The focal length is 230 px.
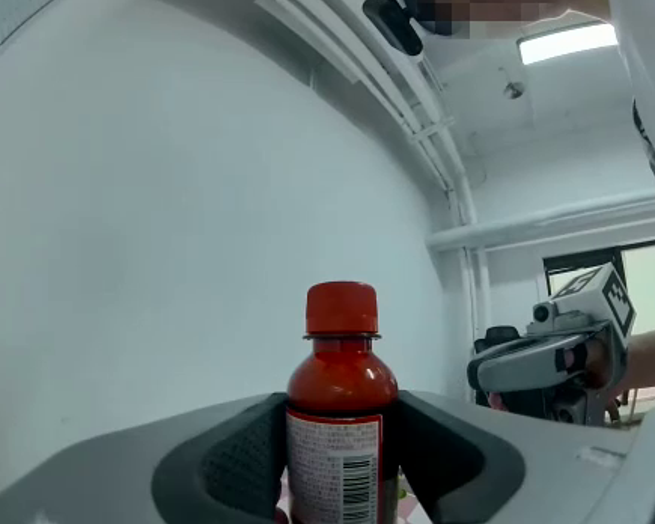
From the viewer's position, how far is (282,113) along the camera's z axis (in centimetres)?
94.7

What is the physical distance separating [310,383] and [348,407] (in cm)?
1.9

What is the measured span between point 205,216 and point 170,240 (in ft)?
0.424

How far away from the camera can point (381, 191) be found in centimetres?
149.4

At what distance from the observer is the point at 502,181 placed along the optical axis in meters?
2.014

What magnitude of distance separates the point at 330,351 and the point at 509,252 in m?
2.802

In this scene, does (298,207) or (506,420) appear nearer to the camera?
(506,420)

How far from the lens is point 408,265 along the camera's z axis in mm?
1639

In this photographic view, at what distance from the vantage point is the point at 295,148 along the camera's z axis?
97.6 cm

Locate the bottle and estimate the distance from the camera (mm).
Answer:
(341, 426), 78 mm

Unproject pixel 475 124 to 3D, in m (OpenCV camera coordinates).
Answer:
(1.463, -1.440, 1.873)

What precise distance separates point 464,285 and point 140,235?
8.389ft

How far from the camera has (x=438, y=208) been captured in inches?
87.45

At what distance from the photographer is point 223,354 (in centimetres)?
60.8

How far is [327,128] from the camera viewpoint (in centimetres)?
117.5

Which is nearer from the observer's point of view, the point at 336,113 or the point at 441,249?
the point at 336,113

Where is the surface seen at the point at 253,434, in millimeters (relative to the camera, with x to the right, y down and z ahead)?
(-30, 67, 73)

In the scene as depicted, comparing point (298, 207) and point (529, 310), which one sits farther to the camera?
point (529, 310)
